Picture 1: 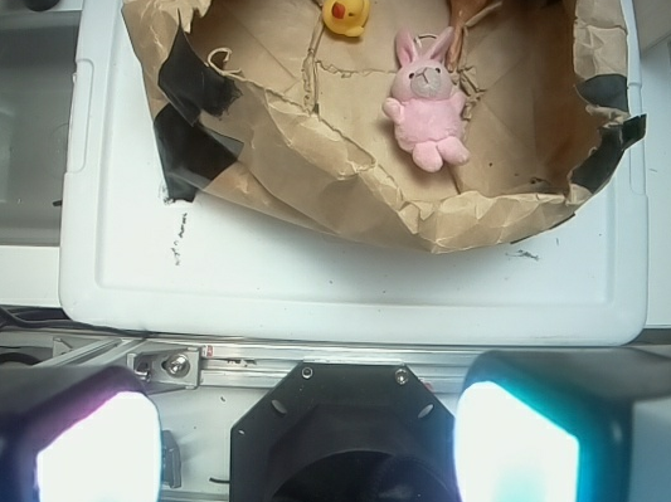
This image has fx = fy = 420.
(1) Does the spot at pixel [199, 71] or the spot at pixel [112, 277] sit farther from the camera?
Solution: spot at pixel [112, 277]
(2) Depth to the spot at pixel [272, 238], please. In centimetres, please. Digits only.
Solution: 28
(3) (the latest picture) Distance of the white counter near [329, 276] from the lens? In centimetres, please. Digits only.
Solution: 28
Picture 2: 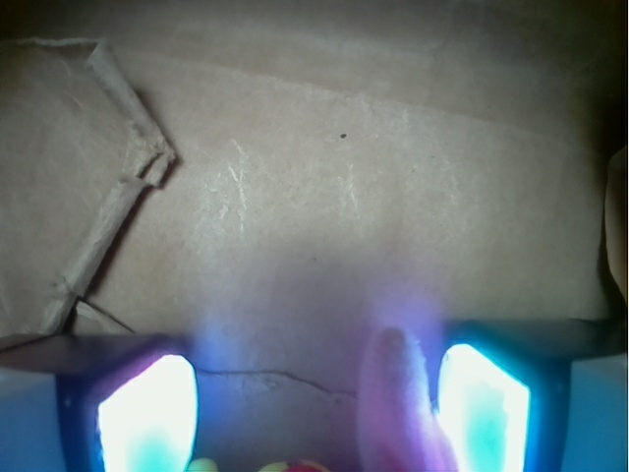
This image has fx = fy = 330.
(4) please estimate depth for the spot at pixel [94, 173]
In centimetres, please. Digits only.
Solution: 9
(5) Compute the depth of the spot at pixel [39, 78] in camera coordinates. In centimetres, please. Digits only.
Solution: 9
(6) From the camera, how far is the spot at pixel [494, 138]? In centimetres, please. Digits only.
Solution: 8
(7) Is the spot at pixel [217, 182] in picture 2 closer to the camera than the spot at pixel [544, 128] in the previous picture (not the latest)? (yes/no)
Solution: Yes
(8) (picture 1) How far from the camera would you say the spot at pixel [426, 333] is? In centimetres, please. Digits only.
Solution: 28
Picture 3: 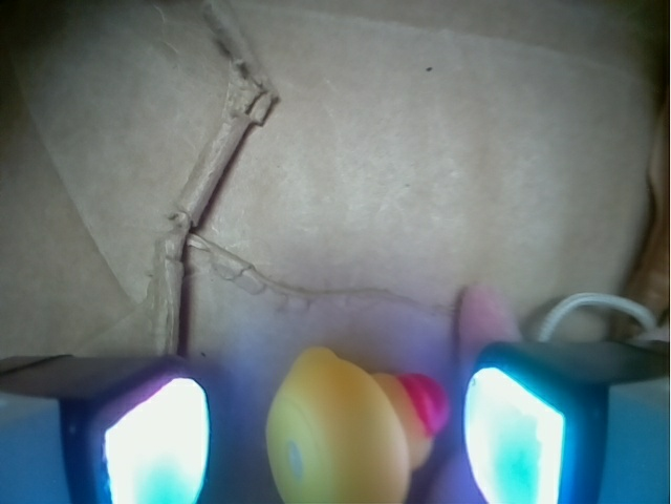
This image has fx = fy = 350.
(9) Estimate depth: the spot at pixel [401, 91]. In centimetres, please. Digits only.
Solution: 9
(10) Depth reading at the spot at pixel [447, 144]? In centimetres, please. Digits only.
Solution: 9
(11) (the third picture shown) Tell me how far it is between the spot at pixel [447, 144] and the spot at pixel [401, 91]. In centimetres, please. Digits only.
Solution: 2
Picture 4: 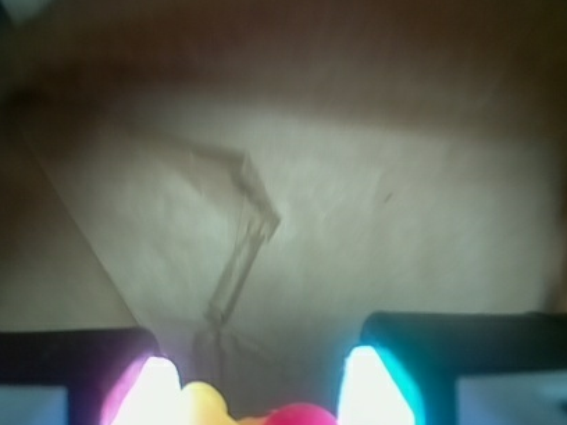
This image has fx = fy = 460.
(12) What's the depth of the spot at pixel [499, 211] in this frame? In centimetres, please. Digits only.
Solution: 14
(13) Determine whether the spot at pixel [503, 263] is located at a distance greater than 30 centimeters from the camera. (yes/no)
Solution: No
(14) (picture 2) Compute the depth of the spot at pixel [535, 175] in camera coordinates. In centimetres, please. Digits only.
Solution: 8
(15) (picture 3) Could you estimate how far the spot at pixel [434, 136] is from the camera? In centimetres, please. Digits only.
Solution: 9
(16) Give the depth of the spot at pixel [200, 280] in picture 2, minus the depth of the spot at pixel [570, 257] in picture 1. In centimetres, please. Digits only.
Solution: -21
